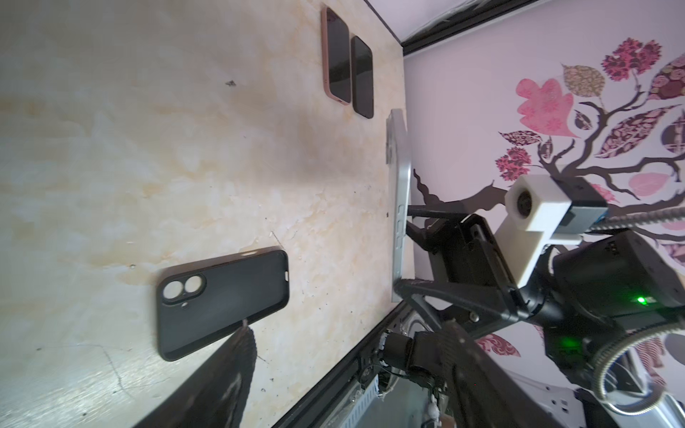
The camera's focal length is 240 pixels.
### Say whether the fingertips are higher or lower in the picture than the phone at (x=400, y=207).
lower

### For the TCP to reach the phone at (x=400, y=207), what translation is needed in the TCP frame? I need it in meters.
right 0.036 metres; up 0.019 metres; forward 0.071 metres

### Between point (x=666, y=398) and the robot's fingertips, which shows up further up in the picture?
the robot's fingertips

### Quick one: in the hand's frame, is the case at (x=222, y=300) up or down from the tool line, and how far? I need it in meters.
down 0.120 metres

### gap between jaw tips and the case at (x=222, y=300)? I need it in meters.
0.224 metres

